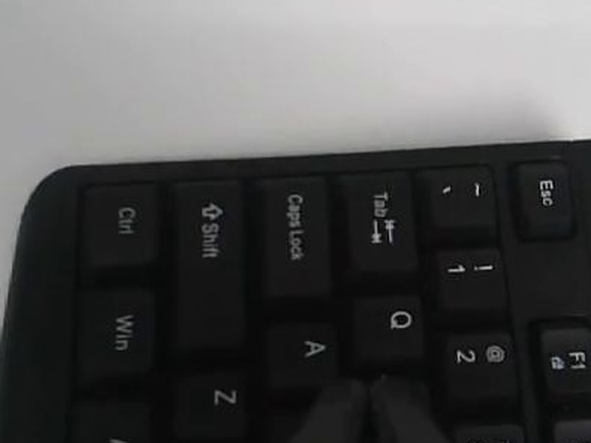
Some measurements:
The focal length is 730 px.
how wide the key at [210, 247] is? 0.014 m.
Determine the length of the key at [210, 247]. 0.038 m.
Estimate the real-world distance between the key at [210, 247] and the keyboard at [189, 297]. 0.012 m.
